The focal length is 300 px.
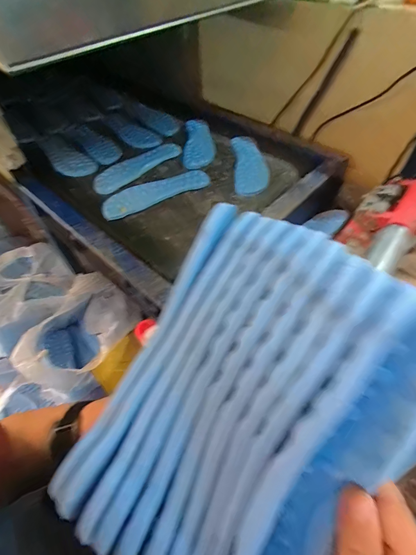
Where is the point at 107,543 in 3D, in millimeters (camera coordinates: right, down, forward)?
(-62, 165, 184)

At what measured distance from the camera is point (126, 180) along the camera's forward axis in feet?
2.273

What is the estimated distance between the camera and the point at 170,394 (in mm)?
202

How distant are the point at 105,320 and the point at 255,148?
656 millimetres

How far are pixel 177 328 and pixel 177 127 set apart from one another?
84.1cm

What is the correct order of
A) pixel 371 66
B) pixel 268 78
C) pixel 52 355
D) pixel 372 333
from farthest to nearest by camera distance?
pixel 52 355, pixel 268 78, pixel 371 66, pixel 372 333

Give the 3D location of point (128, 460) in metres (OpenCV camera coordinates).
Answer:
(-0.052, 0.120, 0.194)

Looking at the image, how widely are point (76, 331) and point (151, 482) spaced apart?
2.887 ft

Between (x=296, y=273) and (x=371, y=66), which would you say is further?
(x=371, y=66)

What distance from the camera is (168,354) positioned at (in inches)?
8.34

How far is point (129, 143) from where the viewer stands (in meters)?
0.791

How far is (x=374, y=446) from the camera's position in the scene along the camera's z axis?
0.530 feet

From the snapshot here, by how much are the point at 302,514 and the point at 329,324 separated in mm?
126

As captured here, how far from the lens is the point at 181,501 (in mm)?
189

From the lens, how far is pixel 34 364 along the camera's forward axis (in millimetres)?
761

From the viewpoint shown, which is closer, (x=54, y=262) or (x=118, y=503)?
(x=118, y=503)

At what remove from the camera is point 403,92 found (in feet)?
1.967

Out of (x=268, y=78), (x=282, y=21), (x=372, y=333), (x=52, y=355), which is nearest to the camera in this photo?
(x=372, y=333)

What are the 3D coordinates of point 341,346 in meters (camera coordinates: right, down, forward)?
(0.071, 0.037, 0.159)

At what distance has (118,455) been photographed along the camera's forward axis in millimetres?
195

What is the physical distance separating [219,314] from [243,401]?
0.189 ft

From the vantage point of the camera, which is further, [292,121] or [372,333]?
[292,121]

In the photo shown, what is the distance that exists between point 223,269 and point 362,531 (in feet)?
0.550
